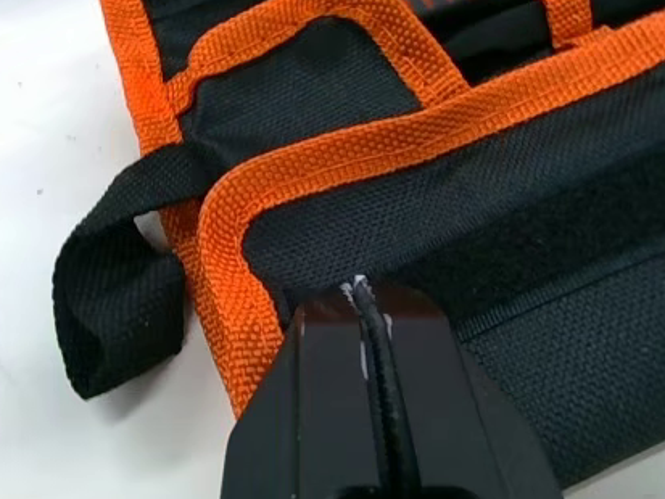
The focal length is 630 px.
does the spot at (210, 179) exceed 6.5cm in distance from the camera
A. Yes
B. No
Answer: A
does the spot at (400, 210) exceed 6cm in distance from the camera
A. Yes
B. No
Answer: A
does the spot at (533, 74) exceed 7cm in distance from the camera
A. Yes
B. No
Answer: A
does the spot at (269, 437) exceed 4cm in distance from the camera
A. No
B. Yes
Answer: B
